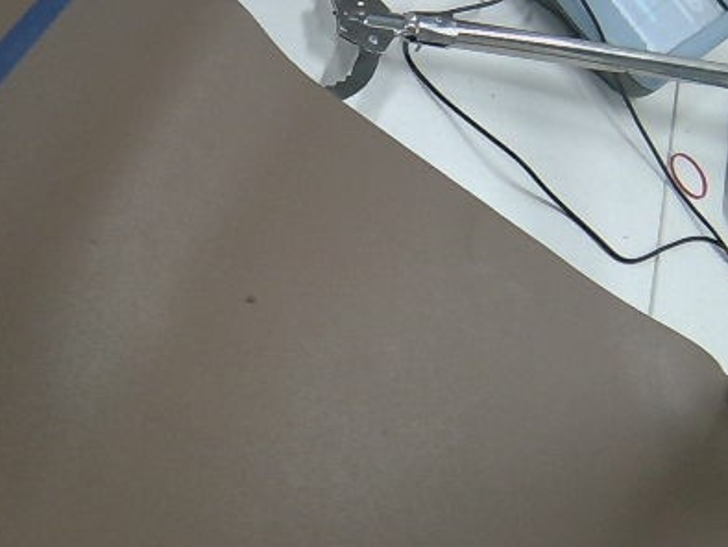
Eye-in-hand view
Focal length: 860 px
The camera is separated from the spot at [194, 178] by 13 inches.
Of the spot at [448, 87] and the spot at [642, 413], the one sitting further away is the spot at [448, 87].
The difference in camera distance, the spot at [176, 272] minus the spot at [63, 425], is 2 inches.
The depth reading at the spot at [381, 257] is 14 inches.
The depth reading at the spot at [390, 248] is 14 inches.
